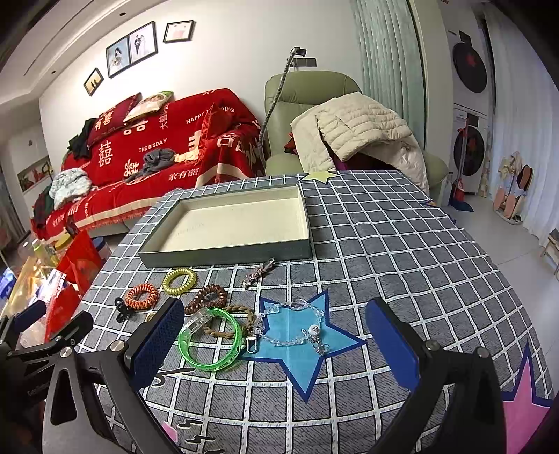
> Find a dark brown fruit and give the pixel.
Not in view.
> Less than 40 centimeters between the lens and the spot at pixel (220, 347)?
Yes.
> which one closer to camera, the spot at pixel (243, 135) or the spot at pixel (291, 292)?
The spot at pixel (291, 292).
